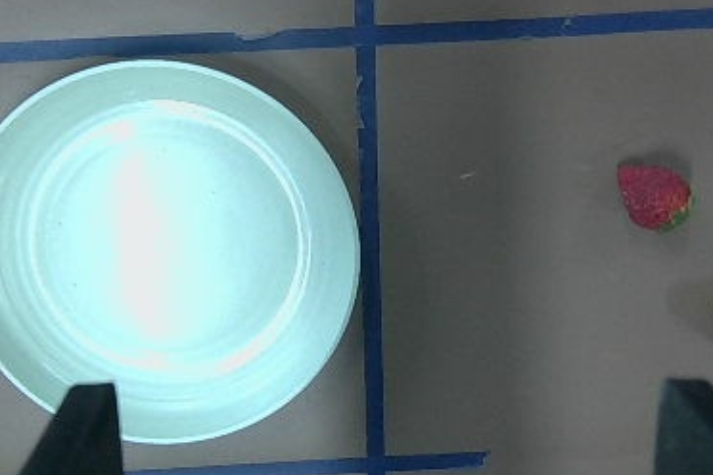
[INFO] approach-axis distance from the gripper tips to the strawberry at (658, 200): 28 centimeters
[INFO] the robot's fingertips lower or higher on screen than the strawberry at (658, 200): lower
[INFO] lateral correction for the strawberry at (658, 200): right
